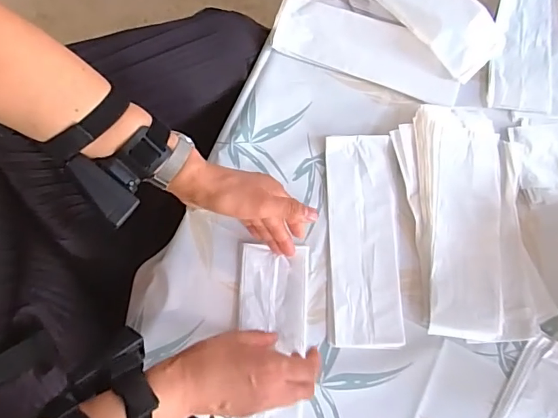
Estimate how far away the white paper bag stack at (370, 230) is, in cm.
56.3
